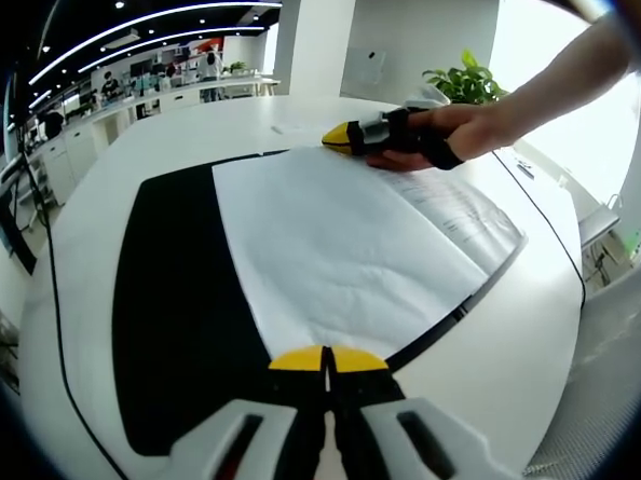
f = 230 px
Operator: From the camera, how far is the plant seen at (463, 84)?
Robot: around 0.564m
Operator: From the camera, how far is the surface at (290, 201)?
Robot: around 0.228m
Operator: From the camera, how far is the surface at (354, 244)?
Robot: around 0.188m
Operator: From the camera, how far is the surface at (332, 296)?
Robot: around 0.150m
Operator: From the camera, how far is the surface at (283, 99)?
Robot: around 0.757m
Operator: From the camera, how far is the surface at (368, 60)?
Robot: around 2.485m
